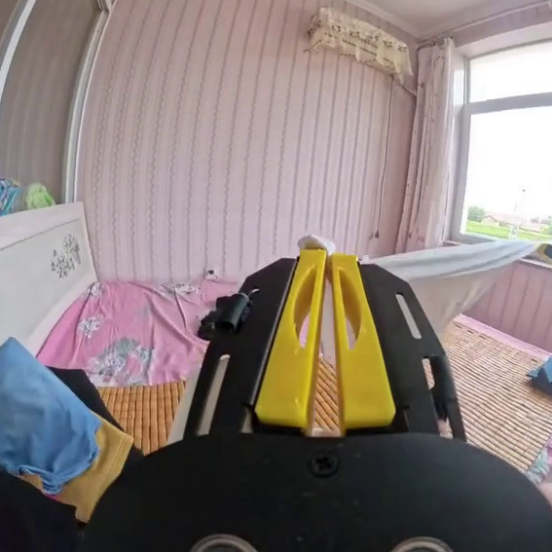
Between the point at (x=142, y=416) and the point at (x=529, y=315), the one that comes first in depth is the point at (x=142, y=416).
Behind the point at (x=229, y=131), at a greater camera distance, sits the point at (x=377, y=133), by 39 cm.
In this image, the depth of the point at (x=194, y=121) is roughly 174 cm.
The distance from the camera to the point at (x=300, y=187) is 216 cm.
